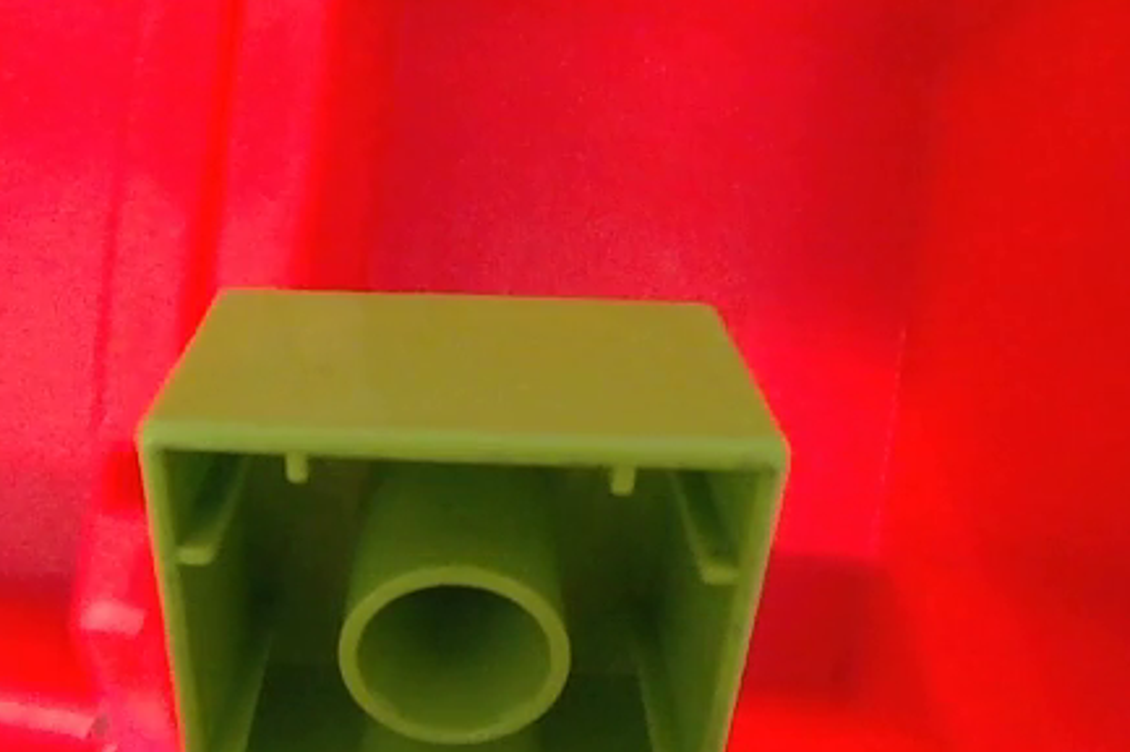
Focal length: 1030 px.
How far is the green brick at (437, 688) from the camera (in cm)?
5.7
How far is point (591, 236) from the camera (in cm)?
18.3
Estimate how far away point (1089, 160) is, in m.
0.14
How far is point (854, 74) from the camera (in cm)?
18.1
